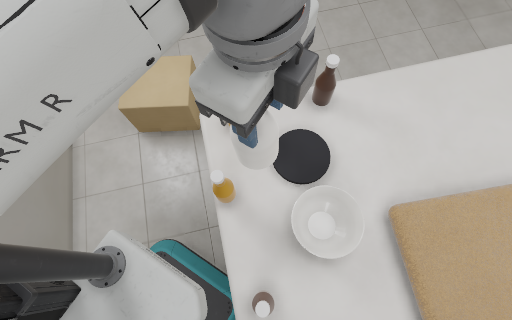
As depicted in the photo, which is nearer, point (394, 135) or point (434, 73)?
point (394, 135)

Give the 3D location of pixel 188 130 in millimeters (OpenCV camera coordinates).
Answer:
(-400, -175, 1736)

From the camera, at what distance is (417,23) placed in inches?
77.12

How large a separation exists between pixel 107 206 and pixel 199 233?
20.99 inches

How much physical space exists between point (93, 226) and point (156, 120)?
654 mm

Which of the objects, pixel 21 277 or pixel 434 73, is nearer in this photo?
pixel 21 277

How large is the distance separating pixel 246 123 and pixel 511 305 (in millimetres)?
837

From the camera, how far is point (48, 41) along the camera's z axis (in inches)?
3.17

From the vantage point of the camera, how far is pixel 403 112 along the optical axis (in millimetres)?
924

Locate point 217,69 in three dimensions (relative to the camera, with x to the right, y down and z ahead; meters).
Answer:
(-0.026, -0.062, 0.200)

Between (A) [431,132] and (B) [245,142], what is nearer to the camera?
(B) [245,142]

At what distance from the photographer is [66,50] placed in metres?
0.085

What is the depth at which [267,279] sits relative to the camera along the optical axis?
766 mm

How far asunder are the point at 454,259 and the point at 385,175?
0.264 m

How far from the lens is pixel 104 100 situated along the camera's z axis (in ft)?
0.356

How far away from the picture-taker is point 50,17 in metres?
0.078

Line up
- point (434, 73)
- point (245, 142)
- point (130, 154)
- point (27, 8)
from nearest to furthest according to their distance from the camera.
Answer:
point (27, 8) → point (245, 142) → point (434, 73) → point (130, 154)

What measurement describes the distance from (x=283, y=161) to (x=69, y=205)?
1.318m

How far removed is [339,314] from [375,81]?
28.04 inches

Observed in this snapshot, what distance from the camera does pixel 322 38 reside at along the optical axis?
1.942 meters

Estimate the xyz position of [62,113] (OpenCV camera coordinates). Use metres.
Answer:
(-0.065, -0.016, 0.098)

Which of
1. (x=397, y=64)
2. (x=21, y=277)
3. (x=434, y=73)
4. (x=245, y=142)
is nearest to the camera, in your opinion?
(x=245, y=142)

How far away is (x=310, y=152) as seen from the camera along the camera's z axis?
2.828ft
